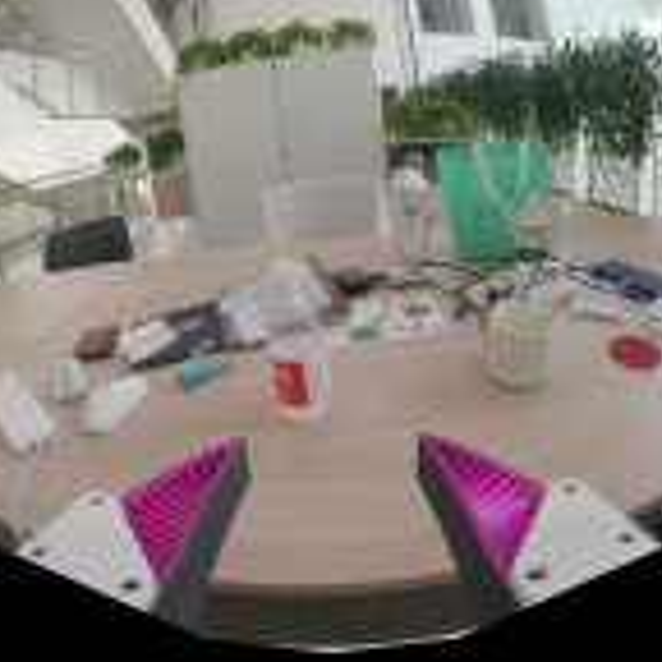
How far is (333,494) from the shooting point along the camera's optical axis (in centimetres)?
34.5

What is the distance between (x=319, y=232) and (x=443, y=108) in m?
2.32

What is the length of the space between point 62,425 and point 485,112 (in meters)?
4.72

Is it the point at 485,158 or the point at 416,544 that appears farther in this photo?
the point at 485,158

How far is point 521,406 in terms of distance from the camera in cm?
41.2

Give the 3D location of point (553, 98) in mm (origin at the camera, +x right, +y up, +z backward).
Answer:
(2033, 2032, -2749)

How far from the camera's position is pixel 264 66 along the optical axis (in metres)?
2.53

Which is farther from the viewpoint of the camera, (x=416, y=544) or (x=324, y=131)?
(x=324, y=131)

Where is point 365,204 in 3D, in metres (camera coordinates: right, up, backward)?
(0.109, 0.395, -1.216)

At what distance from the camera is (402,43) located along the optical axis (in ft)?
19.00

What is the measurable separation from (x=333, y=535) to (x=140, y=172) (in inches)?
138.83

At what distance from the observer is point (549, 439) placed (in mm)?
357

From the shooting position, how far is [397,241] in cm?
81.3

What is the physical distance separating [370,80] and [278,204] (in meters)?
2.08

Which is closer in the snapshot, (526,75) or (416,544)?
(416,544)

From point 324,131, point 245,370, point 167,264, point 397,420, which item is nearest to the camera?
point 397,420

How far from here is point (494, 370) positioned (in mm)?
463

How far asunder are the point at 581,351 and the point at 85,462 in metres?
0.65

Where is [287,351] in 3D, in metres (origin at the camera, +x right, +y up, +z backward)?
(-0.043, -0.021, -0.398)

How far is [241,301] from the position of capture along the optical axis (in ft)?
2.50

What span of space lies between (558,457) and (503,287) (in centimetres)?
40.6

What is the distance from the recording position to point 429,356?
21.17 inches

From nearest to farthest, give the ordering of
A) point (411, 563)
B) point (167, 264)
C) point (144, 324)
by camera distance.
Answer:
point (411, 563) < point (144, 324) < point (167, 264)
